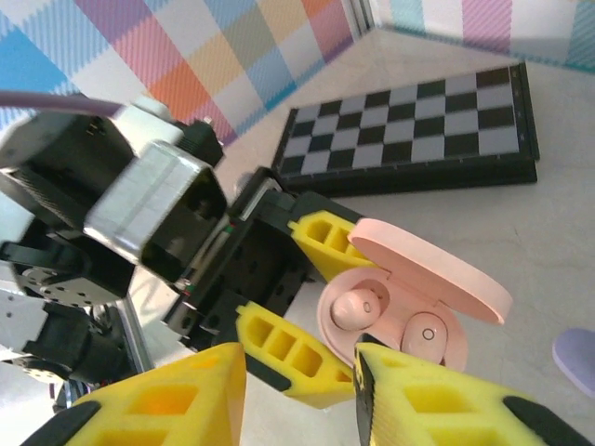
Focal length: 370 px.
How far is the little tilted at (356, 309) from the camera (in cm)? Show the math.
True span: about 1.9 cm
Edges: (330, 312), (380, 308)
Span in pixels = sqrt((380 - 330)^2 + (312 - 308)^2) = 50 px
Distance from the camera = focal length * true span / span in pixels = 370 * 1.9 / 50 = 14.1 cm
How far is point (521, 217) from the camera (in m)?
0.411
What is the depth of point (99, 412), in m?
0.060
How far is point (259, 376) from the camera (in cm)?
14.8
